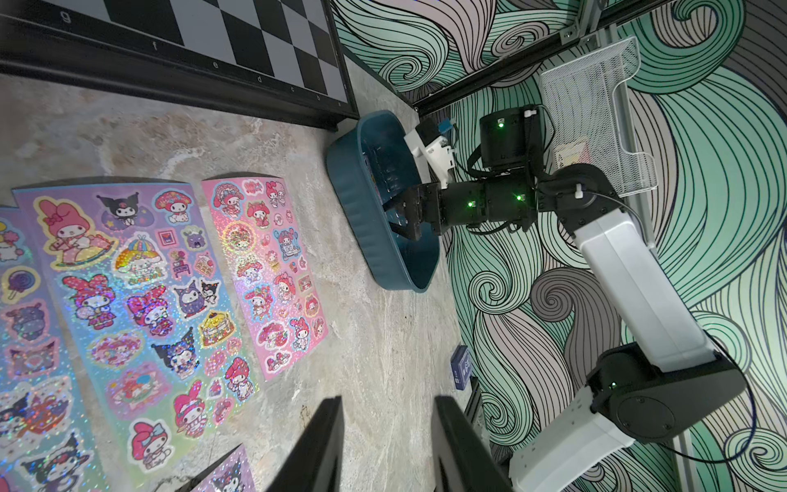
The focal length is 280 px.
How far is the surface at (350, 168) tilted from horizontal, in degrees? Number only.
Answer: 84
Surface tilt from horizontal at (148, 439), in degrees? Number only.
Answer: 3
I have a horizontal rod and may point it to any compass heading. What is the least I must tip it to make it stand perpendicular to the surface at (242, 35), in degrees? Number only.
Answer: 87
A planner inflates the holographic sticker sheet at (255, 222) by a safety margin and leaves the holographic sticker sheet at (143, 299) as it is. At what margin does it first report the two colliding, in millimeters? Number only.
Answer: 14
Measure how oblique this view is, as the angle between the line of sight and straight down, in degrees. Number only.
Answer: 62
